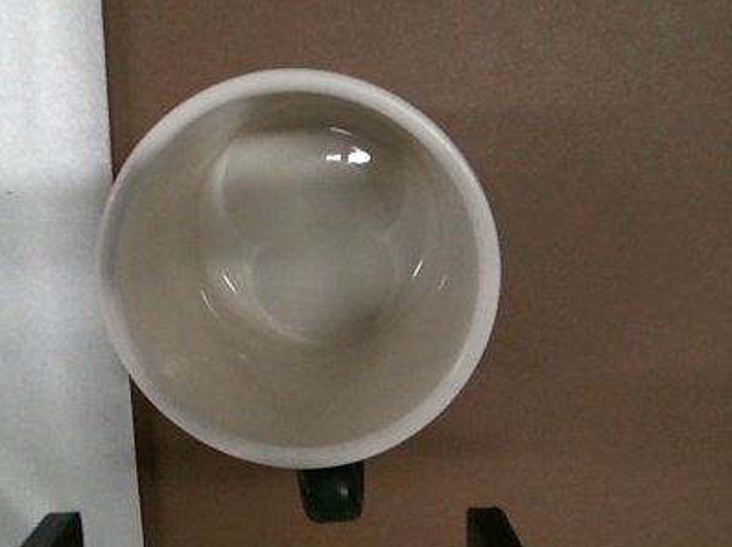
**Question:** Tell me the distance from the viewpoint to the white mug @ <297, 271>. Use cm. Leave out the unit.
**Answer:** 25.2

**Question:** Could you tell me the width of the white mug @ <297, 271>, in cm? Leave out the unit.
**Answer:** 10.1

